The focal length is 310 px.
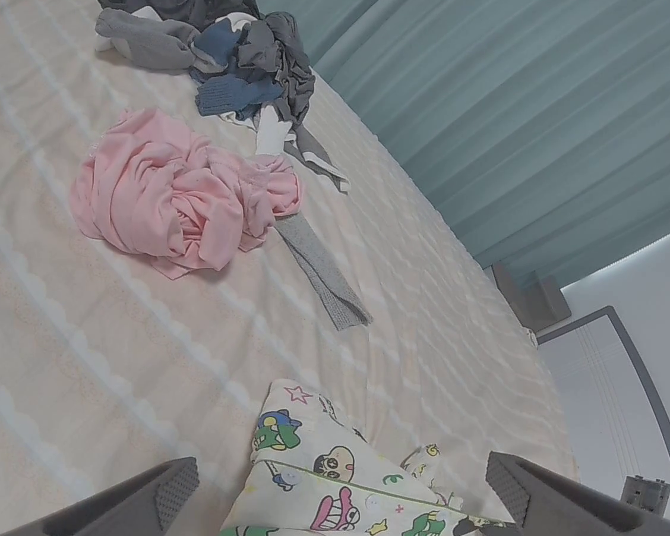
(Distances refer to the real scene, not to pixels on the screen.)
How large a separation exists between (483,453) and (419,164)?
1.281 metres

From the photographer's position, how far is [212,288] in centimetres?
32.8

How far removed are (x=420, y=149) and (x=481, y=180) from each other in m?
0.328

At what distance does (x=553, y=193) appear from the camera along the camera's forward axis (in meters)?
1.291

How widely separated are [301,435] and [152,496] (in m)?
0.209

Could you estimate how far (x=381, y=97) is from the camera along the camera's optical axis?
134.3cm

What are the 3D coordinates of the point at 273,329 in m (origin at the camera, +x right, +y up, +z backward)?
(-0.073, -0.071, -0.352)

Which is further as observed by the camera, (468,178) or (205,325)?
(468,178)

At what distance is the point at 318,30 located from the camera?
1.242 metres

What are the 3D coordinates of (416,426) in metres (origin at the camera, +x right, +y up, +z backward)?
(0.128, -0.247, -0.432)

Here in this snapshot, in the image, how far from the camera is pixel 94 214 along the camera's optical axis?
0.816 feet

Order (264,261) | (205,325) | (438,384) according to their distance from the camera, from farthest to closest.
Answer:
(438,384)
(264,261)
(205,325)

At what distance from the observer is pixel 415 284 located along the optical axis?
695 millimetres

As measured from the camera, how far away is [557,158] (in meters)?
1.209

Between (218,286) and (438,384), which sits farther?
(438,384)

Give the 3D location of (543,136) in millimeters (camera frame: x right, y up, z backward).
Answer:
(932, 621, -1189)

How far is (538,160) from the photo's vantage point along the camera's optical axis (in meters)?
1.248

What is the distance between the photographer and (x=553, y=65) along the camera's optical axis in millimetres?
1023

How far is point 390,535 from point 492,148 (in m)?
1.512

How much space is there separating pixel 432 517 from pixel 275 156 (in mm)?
505

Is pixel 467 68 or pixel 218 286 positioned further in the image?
pixel 467 68

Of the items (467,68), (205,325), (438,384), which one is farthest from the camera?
(467,68)

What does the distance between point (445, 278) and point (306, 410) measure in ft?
2.340
